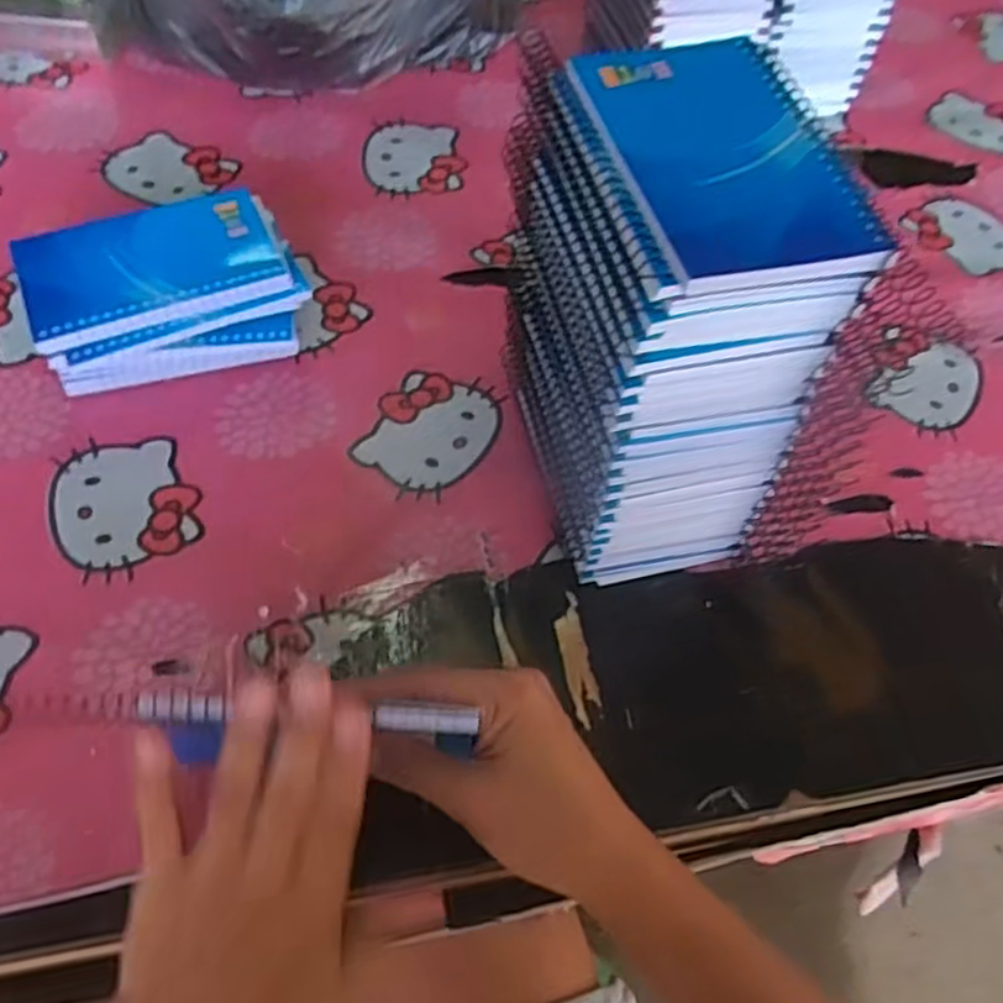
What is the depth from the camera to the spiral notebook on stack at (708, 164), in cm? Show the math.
Edge pixels: (567, 65), (891, 248)
Actual span parallel to the image plane ≈ 14.0 cm
Span in the image = √((891 − 567)² + (248 − 65)²) = 372 px
Focal length ≈ 870 px
Depth = focal length × actual span / span in the image = 870 × 14.0 / 372 = 32.7 cm
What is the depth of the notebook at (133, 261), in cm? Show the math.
Edge pixels: (23, 301), (274, 234)
Actual span parallel to the image plane ≈ 14.2 cm
Span in the image = √((274 − 23)² + (301 − 234)²) = 260 px
Depth = focal length × actual span / span in the image = 870 × 14.2 / 260 = 47.5 cm
